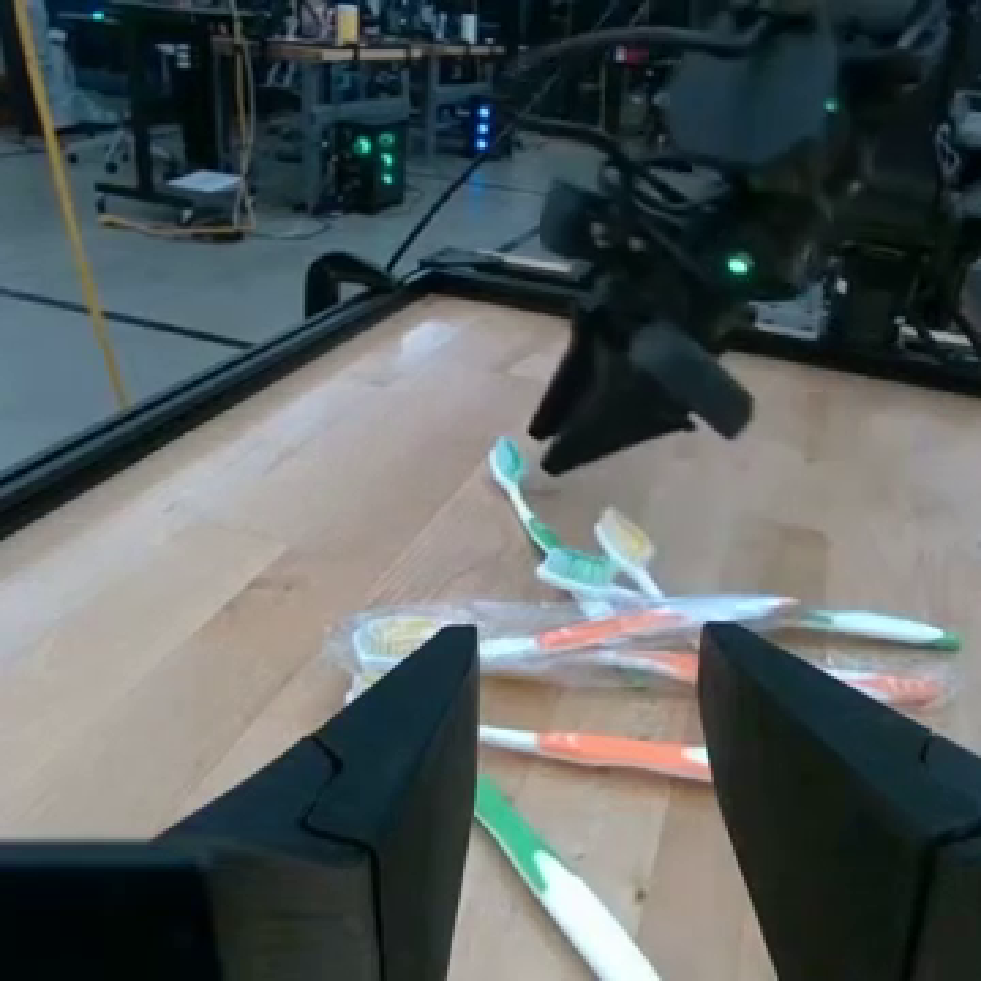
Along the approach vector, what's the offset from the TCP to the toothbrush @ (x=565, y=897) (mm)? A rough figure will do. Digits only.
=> 97
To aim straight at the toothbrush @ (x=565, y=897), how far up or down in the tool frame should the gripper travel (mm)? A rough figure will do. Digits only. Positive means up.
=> -133
